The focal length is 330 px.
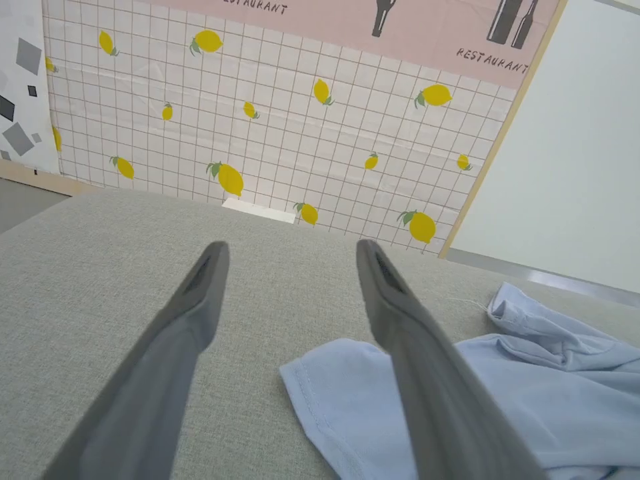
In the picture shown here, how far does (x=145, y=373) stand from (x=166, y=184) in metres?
1.054

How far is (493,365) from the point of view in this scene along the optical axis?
0.971 feet

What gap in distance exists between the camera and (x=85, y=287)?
0.884 ft

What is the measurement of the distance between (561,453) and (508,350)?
98 mm

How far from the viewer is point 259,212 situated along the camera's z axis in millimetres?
986

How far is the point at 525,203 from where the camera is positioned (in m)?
1.167

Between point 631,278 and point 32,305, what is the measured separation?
1737 mm

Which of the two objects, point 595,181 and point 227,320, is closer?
point 227,320

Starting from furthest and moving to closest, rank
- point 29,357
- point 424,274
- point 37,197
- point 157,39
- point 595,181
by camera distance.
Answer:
point 595,181, point 37,197, point 157,39, point 424,274, point 29,357

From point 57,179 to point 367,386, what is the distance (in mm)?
1237

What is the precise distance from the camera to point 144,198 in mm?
454

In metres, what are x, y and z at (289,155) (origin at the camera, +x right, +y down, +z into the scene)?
(-0.089, -0.246, 0.932)

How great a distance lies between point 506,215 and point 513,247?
13.7 centimetres

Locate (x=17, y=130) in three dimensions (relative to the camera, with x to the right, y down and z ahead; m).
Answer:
(-0.981, -0.356, 0.912)

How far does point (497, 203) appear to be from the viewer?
46.10 inches

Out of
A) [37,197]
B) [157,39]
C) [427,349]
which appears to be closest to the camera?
[427,349]

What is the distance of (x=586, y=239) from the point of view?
4.018 ft

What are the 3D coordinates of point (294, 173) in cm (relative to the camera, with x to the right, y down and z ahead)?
(-7.7, -19.8, 95.8)

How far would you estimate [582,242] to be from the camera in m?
1.230

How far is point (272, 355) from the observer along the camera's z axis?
26.3 centimetres

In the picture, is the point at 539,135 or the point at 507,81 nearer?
the point at 507,81

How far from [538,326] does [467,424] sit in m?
0.333

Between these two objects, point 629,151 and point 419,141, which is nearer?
point 419,141
